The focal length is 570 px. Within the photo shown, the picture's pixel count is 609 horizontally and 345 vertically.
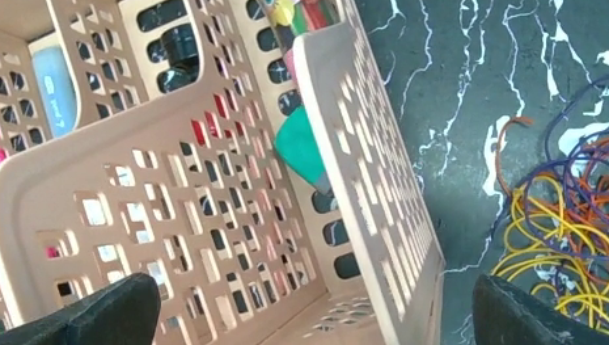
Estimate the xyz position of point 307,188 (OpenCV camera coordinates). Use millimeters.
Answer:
(2, 11, 394)

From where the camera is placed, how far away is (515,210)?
0.362m

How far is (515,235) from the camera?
361 mm

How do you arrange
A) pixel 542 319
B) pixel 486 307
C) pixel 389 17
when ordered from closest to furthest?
pixel 542 319 < pixel 486 307 < pixel 389 17

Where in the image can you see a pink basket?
(178, 201)

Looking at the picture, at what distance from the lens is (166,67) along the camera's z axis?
0.426 metres

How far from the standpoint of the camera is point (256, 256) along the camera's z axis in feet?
1.059

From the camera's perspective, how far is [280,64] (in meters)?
0.404

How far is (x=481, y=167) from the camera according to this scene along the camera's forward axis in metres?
0.369

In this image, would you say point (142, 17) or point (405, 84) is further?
point (142, 17)

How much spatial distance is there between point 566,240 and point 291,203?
0.181m

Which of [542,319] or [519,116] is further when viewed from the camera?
[519,116]

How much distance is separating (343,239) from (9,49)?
0.276 metres

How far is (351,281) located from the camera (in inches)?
15.11

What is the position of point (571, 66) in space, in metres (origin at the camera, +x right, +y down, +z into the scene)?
(0.171, -0.068, 0.358)

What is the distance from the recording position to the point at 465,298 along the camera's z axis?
0.368m

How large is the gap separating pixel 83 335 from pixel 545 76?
13.17 inches

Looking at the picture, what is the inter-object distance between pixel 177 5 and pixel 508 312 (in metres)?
0.371
